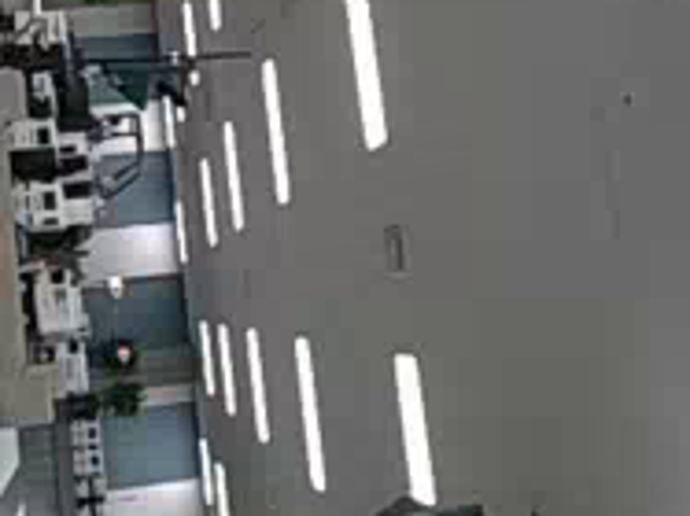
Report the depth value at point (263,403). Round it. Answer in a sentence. Measured from the camera, point (263,403) is 28 feet away.
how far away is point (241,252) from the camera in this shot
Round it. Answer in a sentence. From the viewpoint of this photo, point (241,252) is 30 feet away.
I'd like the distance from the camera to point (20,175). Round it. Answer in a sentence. The photo places point (20,175) at a depth of 29 feet.
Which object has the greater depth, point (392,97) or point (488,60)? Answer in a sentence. Comparing point (392,97) with point (488,60), the object at greater depth is point (392,97).
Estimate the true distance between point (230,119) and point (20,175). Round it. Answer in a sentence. The vector from point (230,119) to point (20,175) has a length of 9 feet.
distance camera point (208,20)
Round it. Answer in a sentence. Measured from the camera, point (208,20) is 31 feet away.
